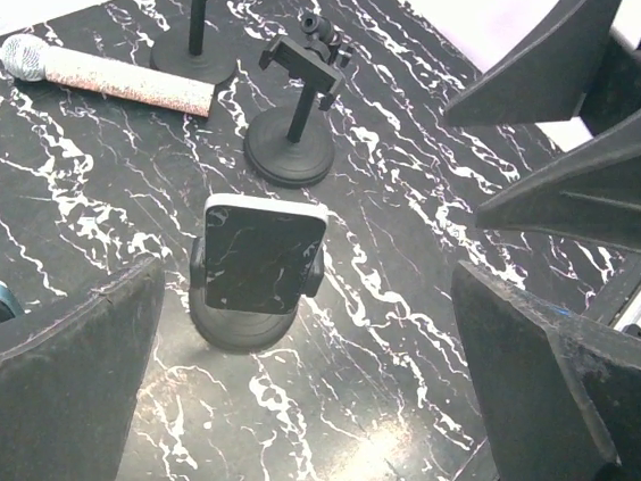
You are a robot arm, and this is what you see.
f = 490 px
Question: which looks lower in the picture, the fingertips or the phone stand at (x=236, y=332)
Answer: the phone stand at (x=236, y=332)

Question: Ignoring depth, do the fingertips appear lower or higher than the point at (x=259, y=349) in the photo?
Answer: higher

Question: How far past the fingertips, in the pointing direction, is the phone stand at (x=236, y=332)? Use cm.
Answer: 14

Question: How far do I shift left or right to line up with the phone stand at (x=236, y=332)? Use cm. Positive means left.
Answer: 7

